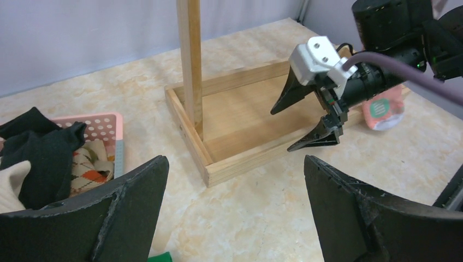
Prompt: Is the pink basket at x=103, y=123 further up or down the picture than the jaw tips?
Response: up

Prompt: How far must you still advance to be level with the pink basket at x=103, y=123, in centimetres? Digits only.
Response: 18.9

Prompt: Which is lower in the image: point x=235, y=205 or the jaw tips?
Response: point x=235, y=205

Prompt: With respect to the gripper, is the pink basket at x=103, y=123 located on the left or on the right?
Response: left

